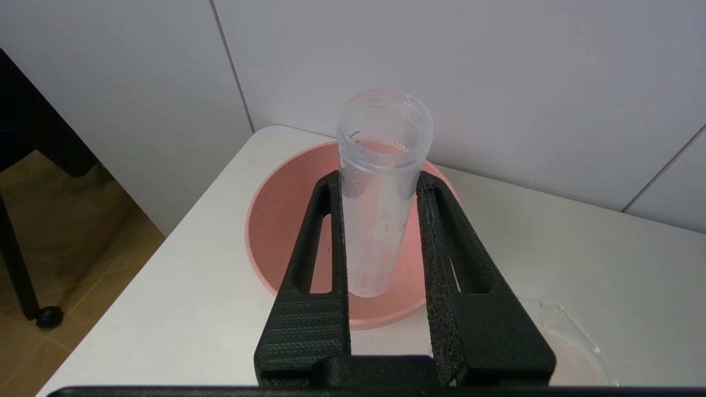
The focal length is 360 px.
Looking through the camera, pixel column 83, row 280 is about 1.208 m away.
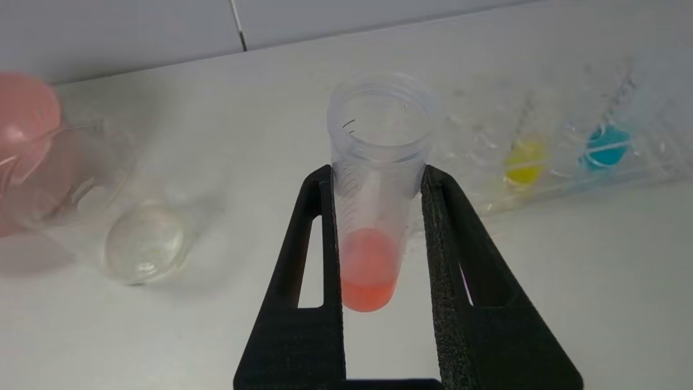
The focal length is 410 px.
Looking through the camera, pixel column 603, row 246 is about 0.332 m away.
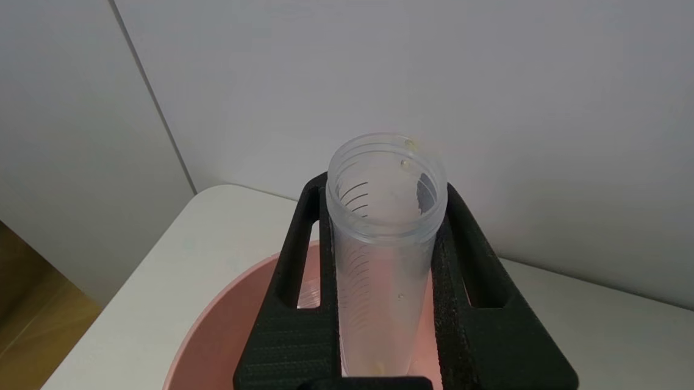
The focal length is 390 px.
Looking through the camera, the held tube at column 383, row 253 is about 0.104 m away.
